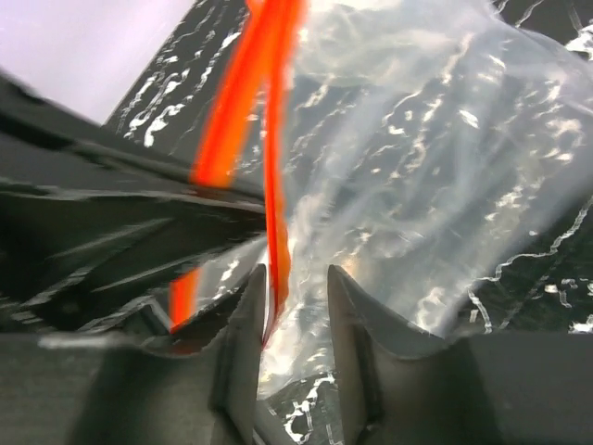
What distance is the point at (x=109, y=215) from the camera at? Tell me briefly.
The point at (x=109, y=215) sits about 10.4 centimetres away.
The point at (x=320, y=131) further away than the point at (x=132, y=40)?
No.
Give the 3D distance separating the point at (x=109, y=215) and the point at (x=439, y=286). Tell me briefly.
Straight line: 29.7 centimetres.
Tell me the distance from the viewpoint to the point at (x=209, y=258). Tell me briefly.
It's about 13.3 centimetres away.
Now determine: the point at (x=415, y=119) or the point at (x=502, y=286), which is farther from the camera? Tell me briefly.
The point at (x=415, y=119) is the farther one.
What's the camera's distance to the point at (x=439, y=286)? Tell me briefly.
I'd say 33.1 centimetres.
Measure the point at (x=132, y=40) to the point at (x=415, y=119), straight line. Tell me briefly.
Best guess: 46.2 centimetres.
